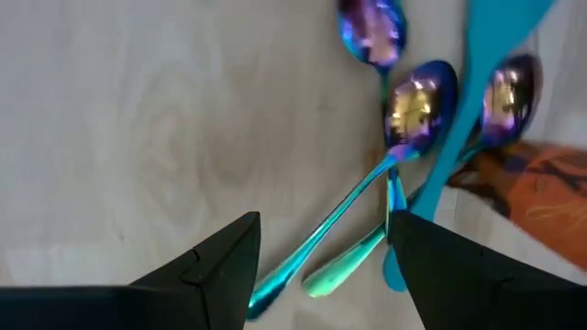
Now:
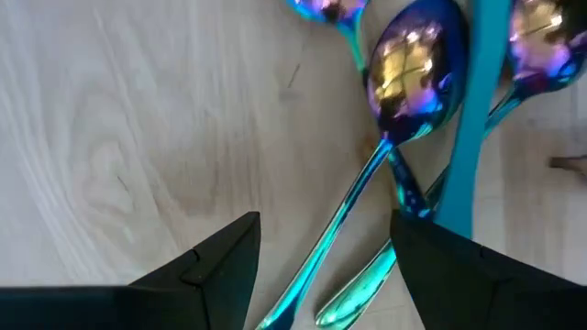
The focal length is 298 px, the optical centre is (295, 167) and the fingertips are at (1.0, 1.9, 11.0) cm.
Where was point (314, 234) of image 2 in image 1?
[313, 222]
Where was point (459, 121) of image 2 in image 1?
[439, 153]
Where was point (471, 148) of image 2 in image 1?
[443, 173]
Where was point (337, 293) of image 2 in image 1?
[321, 269]
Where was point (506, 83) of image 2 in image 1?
[477, 134]
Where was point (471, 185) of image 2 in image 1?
[437, 199]
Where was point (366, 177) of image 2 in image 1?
[368, 182]
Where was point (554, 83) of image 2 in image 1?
[503, 140]
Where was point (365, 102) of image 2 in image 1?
[380, 125]
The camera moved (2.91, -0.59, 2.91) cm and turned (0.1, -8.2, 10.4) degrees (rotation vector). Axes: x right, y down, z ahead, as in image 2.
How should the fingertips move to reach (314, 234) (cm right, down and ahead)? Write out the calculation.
Same point in image 1: (313, 222)
Lens distortion: small
With the camera's turn undone = (313, 222) rotated by (-0.1, 8.2, -10.4) degrees = (366, 216)
Shift in x = 366 - 314 = 52 px
Pixels from centre = 366 - 295 = 71 px
Depth = (focal length * move right - pixels from centre * move ahead) / shift = (298 * 2.91 - 71 * 2.91) / 52 = (867.18 - 206.61) / 52 = 660.57 / 52 = 12.7 cm
Right of the camera = (x - centre x) * depth / focal length = (314 - 295) * 12.7 / 298 = 0.8 cm
Down from the camera = (y - centre y) * depth / focal length = (234 - 167) * 12.7 / 298 = 2.9 cm
Offset = (right, down, depth) - fingertips = (0.8, 2.9, 12.7) - (1.0, 1.9, 11.0) = (-0.2, 1.0, 1.7) cm
Between the fingers? maybe
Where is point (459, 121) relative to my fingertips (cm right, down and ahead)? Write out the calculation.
Same point in image 1: (439, 153)
Lens distortion: small
With the camera's turn undone = (439, 153) rotated by (-0.1, 8.2, -10.4) degrees = (490, 120)
Shift in x = 490 - 459 = 31 px
Pixels from centre = 490 - 295 = 195 px
Depth = (focal length * move right - pixels from centre * move ahead) / shift = (298 * 2.91 - 195 * 2.91) / 31 = (867.18 - 567.45) / 31 = 299.73 / 31 = 9.7 cm
Right of the camera = (x - centre x) * depth / focal length = (459 - 295) * 9.7 / 298 = 5.3 cm
Down from the camera = (y - centre y) * depth / focal length = (121 - 167) * 9.7 / 298 = -1.5 cm
Offset = (right, down, depth) - fingertips = (5.3, -1.5, 9.7) - (1.0, 1.9, 11.0) = (4.3, -3.4, -1.3) cm
Between the fingers? no
